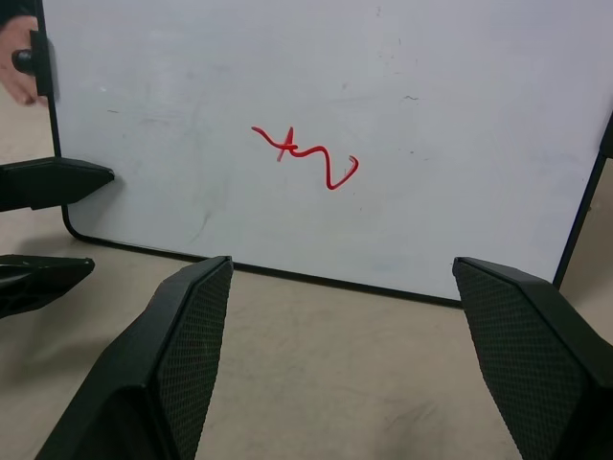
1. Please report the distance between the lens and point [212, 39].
Approximately 18.9 centimeters.
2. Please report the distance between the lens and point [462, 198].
Approximately 19.1 centimeters.
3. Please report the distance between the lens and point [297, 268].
Approximately 22.1 centimeters.
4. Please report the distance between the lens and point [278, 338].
Approximately 19.1 centimeters.
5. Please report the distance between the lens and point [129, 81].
Approximately 20.5 centimeters.
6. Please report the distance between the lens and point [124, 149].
Approximately 21.8 centimeters.
